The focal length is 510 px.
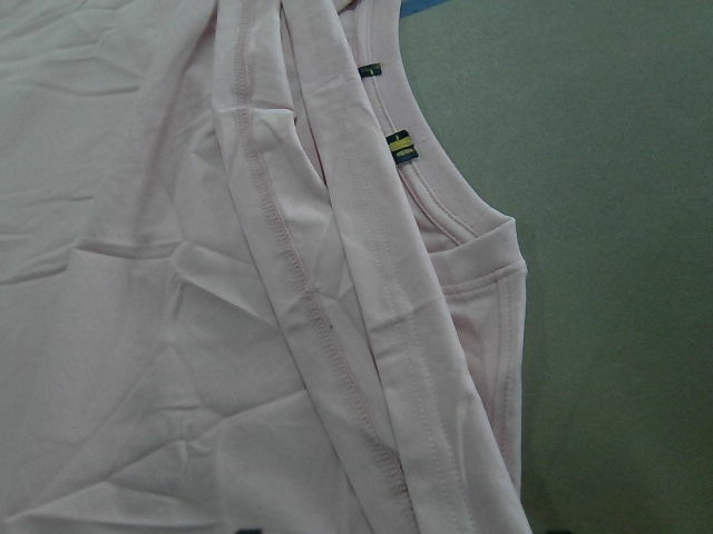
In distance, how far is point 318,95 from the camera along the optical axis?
0.869ft

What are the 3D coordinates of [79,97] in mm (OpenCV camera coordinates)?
(-161, -97, 298)

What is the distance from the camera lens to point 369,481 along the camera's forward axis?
0.202 m

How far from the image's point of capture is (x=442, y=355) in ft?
0.686

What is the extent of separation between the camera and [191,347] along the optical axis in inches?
9.14

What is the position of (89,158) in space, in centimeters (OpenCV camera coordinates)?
(-14.7, -5.9, 28.1)

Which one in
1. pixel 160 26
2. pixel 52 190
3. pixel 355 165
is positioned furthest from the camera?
pixel 160 26

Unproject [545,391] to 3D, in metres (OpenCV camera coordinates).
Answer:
(0.074, 0.050, 0.204)

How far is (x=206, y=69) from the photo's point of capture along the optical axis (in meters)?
0.287

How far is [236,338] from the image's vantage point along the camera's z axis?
23.1 centimetres

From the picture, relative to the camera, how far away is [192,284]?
0.798 ft

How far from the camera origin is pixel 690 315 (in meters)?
0.204

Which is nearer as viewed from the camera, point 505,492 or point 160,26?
point 505,492

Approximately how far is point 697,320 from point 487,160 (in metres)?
0.110

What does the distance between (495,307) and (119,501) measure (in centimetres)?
17.6

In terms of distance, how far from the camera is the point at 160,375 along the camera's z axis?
0.229 metres

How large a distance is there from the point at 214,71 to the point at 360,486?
221 millimetres

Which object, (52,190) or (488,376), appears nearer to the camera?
(488,376)

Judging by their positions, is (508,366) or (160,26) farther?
(160,26)

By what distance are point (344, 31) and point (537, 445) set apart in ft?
0.745

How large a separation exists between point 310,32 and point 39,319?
20.3cm

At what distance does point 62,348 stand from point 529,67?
0.263 meters

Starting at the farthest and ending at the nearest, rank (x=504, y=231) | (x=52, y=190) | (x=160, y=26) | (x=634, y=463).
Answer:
(x=160, y=26), (x=52, y=190), (x=504, y=231), (x=634, y=463)
